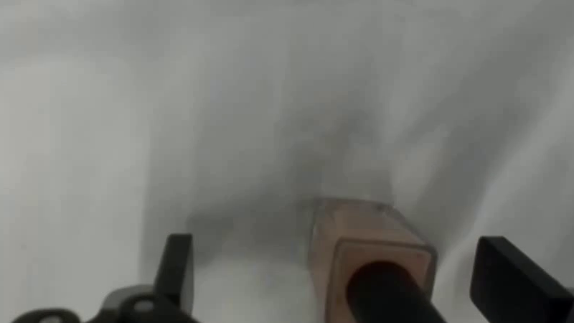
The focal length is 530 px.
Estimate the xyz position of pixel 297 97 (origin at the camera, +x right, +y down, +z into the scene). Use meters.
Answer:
(0.003, -0.020, 0.167)

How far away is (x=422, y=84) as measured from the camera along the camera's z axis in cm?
16.8

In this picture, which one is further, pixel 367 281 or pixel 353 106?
pixel 353 106

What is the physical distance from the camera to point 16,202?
0.169 m

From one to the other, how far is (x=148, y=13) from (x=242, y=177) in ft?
0.193

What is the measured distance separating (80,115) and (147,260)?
0.053 meters

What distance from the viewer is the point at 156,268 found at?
0.577 feet

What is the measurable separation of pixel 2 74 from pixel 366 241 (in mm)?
123

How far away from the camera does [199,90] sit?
165mm

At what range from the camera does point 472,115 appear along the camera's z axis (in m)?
0.171

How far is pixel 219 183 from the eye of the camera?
0.171 m

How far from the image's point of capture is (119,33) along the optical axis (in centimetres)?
16.1

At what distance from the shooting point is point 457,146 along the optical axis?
172 mm

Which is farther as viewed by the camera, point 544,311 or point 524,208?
point 524,208

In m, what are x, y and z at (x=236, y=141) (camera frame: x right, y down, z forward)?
(-0.017, -0.007, 0.169)

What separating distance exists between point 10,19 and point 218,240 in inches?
3.80

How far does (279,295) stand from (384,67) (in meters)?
0.083

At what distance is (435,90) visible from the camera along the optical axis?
0.554 feet

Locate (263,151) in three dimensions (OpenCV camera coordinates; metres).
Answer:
(-0.008, -0.003, 0.170)

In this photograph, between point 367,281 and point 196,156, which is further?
point 196,156

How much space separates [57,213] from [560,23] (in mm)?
169
